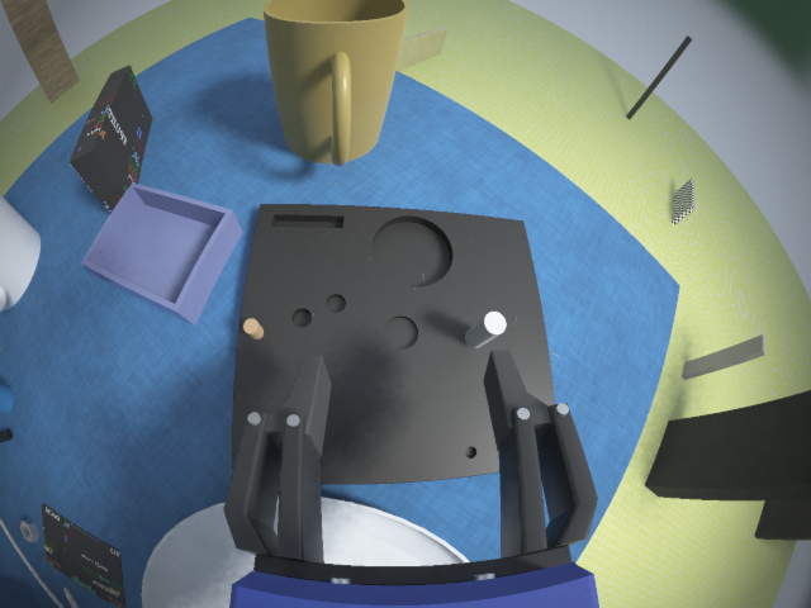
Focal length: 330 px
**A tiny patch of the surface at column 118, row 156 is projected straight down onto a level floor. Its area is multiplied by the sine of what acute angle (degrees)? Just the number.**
0

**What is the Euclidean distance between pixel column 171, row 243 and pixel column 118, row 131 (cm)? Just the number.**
11

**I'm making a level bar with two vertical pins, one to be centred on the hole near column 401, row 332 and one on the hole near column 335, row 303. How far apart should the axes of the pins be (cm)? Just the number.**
4

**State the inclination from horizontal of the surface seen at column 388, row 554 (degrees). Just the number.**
0

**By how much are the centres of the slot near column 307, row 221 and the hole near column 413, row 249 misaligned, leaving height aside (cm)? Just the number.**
7

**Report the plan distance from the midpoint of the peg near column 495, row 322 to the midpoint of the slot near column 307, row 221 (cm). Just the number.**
13

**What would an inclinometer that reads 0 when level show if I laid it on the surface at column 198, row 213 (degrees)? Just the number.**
90

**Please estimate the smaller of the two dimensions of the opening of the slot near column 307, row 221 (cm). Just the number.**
1

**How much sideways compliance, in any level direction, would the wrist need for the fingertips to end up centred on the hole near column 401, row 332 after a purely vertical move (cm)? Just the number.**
3

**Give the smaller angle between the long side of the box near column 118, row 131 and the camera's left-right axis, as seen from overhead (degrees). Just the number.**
71

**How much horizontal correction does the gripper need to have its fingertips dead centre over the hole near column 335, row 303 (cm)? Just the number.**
6

